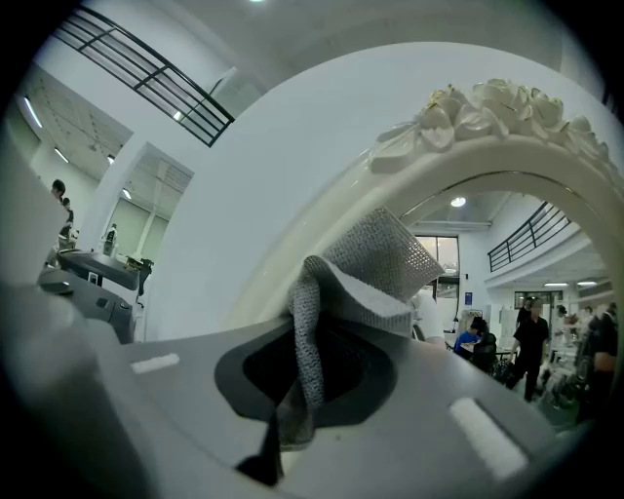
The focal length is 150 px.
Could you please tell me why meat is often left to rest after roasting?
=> Resting helps the meat keep more of its juices when it is sliced.
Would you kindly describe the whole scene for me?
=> A gripper is close to a piece of grey, textured fabric in front of a mirror with a cream frame decorated with sculpted flowers. The mirror shows several people in a bright indoor space. There is also an upper level with a dark railing and ceiling lights.
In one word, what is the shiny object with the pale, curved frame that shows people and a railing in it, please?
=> Mirror
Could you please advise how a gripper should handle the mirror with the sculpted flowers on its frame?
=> Gently, avoiding the raised flowers.
What's the z-distance of the spot @ x=380, y=262 from the camera (cm)? Reply in plain English.
=> The depth of the spot @ x=380, y=262 is 9.8cm.
